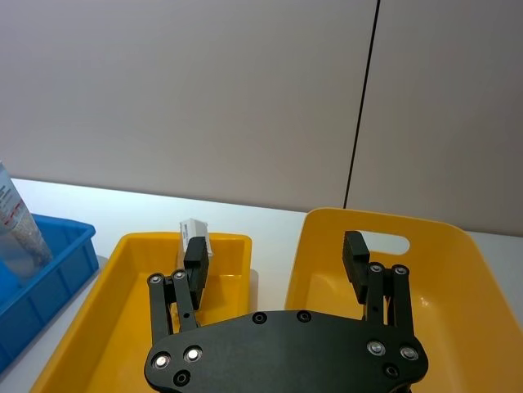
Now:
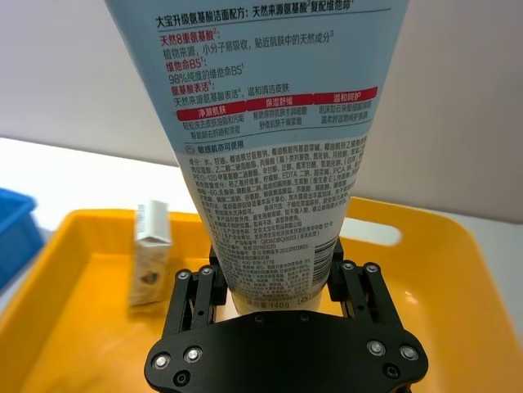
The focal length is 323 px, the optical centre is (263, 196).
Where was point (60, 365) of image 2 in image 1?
[119, 365]
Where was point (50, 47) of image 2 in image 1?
[102, 105]
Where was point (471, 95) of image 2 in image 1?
[459, 121]
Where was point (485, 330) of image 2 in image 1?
[491, 318]
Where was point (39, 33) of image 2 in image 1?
[95, 96]
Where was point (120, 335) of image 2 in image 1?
hidden
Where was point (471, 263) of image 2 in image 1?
[474, 262]
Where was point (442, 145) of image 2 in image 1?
[441, 166]
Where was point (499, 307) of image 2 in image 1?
[500, 295]
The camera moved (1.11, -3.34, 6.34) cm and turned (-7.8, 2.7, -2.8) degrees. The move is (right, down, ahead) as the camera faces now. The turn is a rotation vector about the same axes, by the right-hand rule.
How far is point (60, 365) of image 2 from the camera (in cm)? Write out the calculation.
Match in image 1: (119, 365)
Lens distortion: small
Corrected for the turn = (119, 365) rotated by (7.8, -2.7, 2.8) degrees = (103, 308)
Shift in y = 308 - 365 = -57 px
Pixels from centre = 308 - 196 = 112 px
Depth = (focal length · move down - pixels from centre · move ahead) / shift = (323 · (-3.34) - 112 · 6.34) / (-57) = (-1078.82 - 710.08) / (-57) = -1788.9 / (-57) = 31.4 cm
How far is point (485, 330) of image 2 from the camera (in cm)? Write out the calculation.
Match in image 1: (491, 318)
Lens distortion: small
Corrected for the turn = (491, 318) rotated by (7.8, -2.7, 2.8) degrees = (455, 277)
Shift in y = 277 - 330 = -53 px
Pixels from centre = 277 - 196 = 81 px
Depth = (focal length · move down - pixels from centre · move ahead) / shift = (323 · (-3.34) - 81 · 6.34) / (-53) = (-1078.82 - 513.54) / (-53) = -1592.36 / (-53) = 30.0 cm
